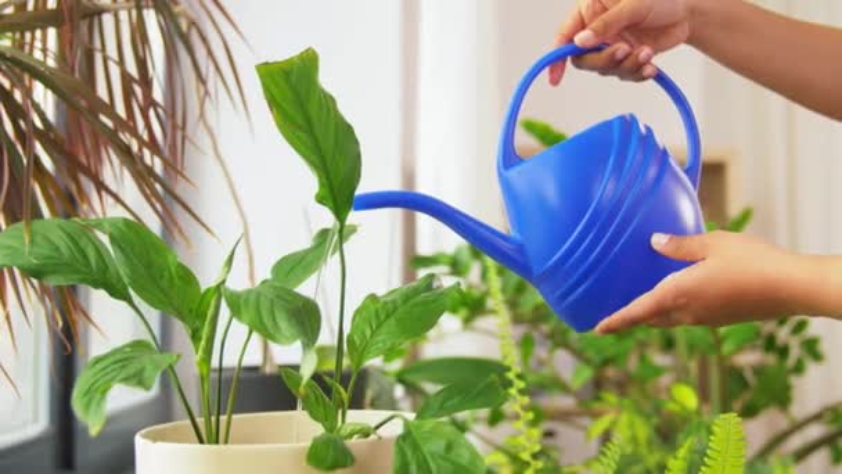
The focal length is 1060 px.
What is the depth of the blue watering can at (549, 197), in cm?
73.9
